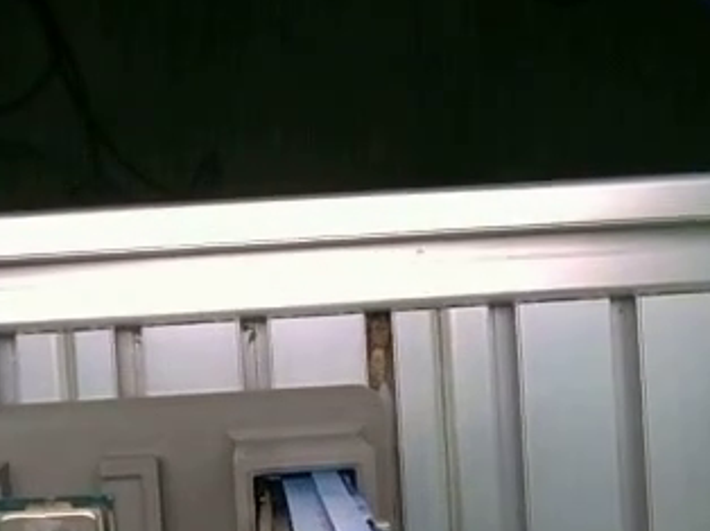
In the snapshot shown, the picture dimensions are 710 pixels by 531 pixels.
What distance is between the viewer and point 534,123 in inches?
45.05

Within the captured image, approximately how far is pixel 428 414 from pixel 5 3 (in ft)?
3.28

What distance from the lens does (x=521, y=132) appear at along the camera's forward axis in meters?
1.14

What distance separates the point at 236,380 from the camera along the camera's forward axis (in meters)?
0.28

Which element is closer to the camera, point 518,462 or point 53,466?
point 53,466

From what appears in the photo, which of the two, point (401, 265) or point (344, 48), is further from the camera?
point (344, 48)

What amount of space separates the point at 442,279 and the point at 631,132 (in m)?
0.94

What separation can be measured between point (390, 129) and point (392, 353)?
0.86 m

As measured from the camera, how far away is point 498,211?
0.954 feet

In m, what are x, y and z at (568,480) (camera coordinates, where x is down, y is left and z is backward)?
(0.069, -0.069, -0.289)

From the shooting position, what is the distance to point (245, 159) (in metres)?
1.11

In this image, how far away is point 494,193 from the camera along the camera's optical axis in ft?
0.95

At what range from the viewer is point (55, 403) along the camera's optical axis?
0.27 metres

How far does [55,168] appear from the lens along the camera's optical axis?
109.2 cm

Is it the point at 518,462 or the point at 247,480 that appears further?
the point at 518,462

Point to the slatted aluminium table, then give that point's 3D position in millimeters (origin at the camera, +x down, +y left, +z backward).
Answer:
[661,446], at (59, -99, -293)

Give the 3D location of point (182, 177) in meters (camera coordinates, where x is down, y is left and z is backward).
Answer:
(-0.108, 0.214, -1.103)

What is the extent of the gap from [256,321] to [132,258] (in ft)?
0.14
